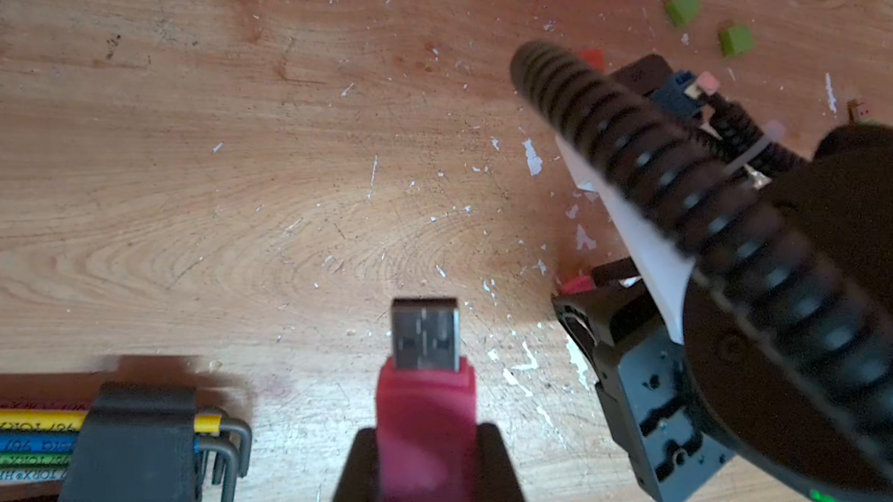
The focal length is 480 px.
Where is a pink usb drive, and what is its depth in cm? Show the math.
Location: (428, 476)
Opposite edges: (377, 436), (476, 436)
Size in pixels = 476 - 377 = 99 px
True size ~ 1.8 cm
Distance = focal length * true size / size in pixels = 480 * 1.8 / 99 = 8.7 cm
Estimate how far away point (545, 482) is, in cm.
26.8
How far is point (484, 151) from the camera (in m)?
0.27
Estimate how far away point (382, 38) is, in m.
0.25
